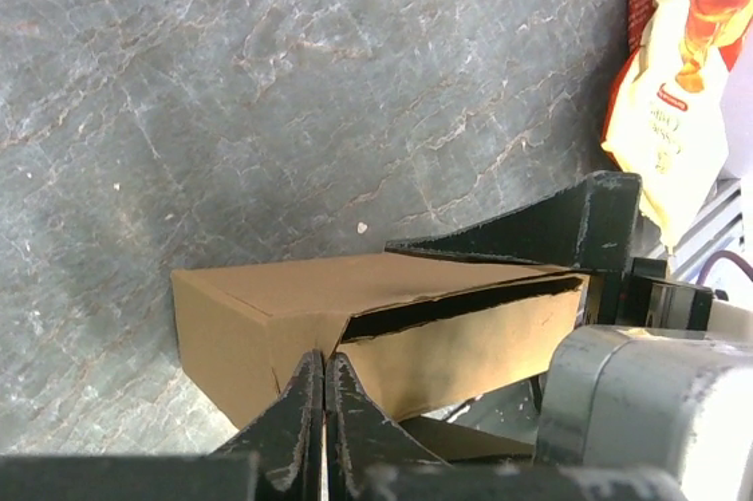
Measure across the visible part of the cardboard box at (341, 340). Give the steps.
Physical span ≈ 17.1 cm
Opposite edges: (181, 354), (573, 321)
Span in pixels = sqrt((573 - 181)^2 + (354 - 321)^2) = 393 px
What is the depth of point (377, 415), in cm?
9.8
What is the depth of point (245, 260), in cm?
27.0
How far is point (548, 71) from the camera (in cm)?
38.5
